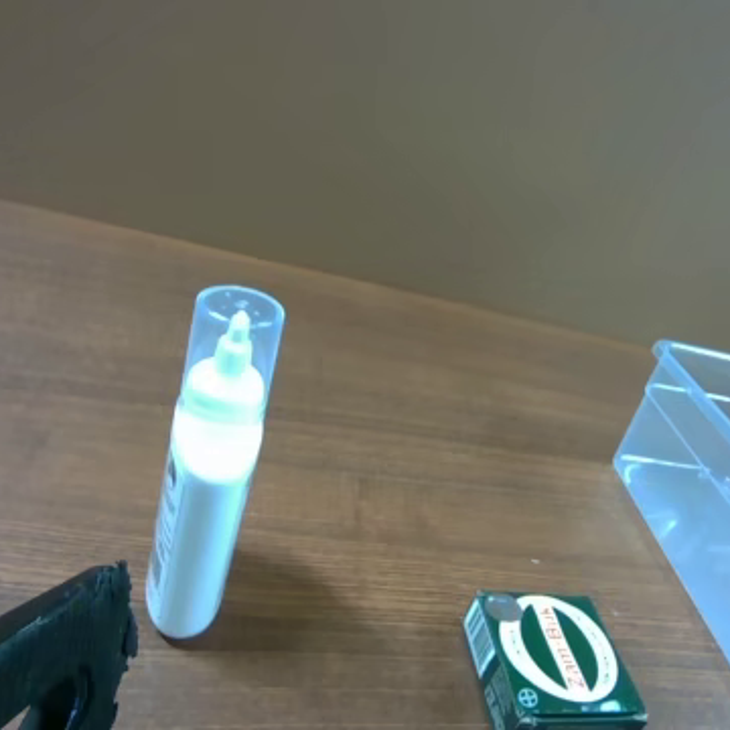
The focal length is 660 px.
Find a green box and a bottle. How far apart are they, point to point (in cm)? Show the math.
Green box: pixel (548, 666), depth ≈ 27.7 cm
Bottle: pixel (215, 443), depth ≈ 21.9 cm
Gap in the image plane ≈ 15.6 cm
Depth gap = 27.7 - 21.9 = 5.8 cm
Total distance = √(gap in the image plane² + depth gap²) = √(15.6² + 5.8²) = 16.6 cm
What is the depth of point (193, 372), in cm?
21.8
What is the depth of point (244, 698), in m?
0.251
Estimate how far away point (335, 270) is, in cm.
61.1
